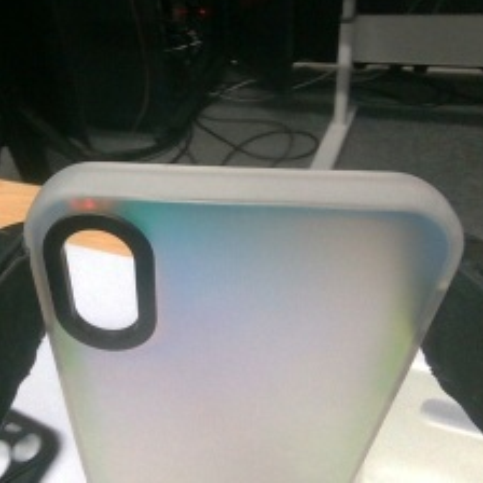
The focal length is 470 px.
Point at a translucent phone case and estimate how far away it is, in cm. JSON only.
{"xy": [298, 261], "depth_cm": 7.2}
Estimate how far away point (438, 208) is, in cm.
6.8
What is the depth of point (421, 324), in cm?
7.8
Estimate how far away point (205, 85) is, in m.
1.929
